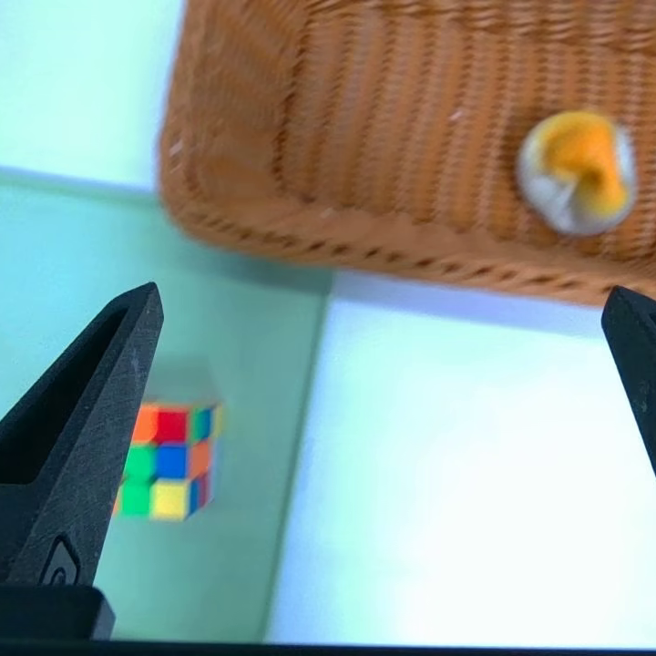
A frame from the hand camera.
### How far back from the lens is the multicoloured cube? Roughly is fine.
296 millimetres.

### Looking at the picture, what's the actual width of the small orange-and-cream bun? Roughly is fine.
61 millimetres.

